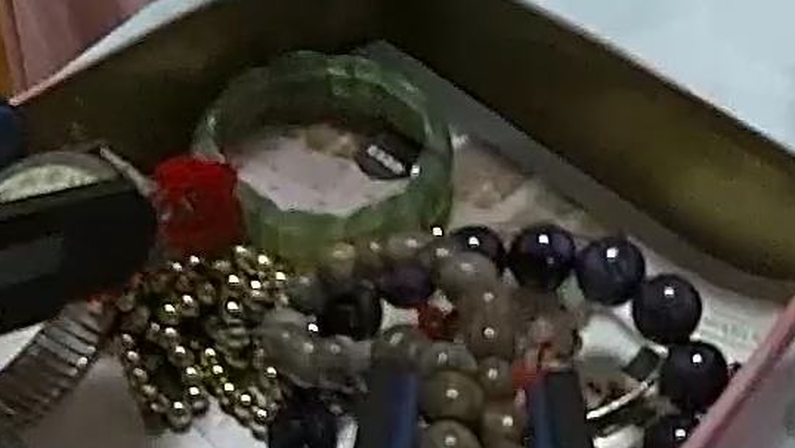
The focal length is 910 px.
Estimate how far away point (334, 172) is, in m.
0.229
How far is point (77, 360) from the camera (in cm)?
16.6
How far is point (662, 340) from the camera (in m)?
0.167
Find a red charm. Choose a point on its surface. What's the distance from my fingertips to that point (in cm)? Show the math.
Where the fingertips would meet: at (468, 419), depth ≈ 12.9 cm
Red charm: at (197, 204), depth ≈ 18.0 cm
Ahead = object depth - fingertip depth = 18.0 - 12.9 = 5.1 cm
Right of the fingertips ≈ -5.5 cm
Down from the fingertips ≈ -2.9 cm
Straight-line distance = √(ahead² + right² + down²) = √(5.1² + (-5.5)² + (-2.9)²) = 8.0 cm
